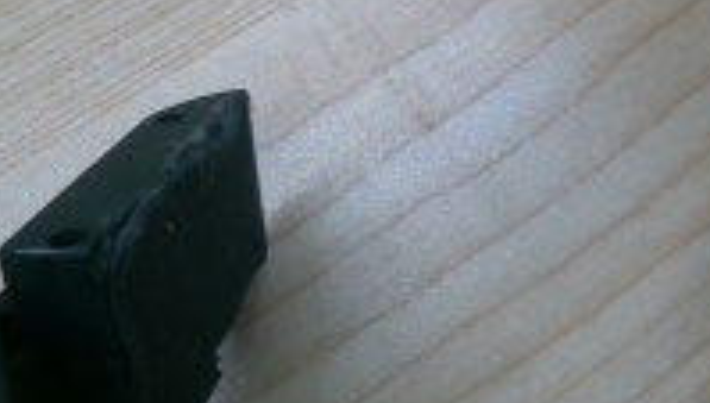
[request] Estimate the camera's range to point (704,386). Answer in m.
[reply] 0.090
[request] the camera and the table near (487,269) more than 0.04 m apart?
[reply] yep
[request] Quick check: how far is point (280,5) from the table near (487,269) in m?
[reply] 0.052
[request] whats closer to the camera point (280,5) or point (80,337)
[reply] point (80,337)
[request] Find the depth of point (701,254). Answer in m.
[reply] 0.096
[request] Between point (704,386) and point (80,337), what's the distance in m?
[reply] 0.069
[request] Give an estimate of the distance between point (465,315) and point (701,254). Answer in m.
[reply] 0.032
[request] Guess how far point (429,90) is from the lens. Answer in m.
[reply] 0.111
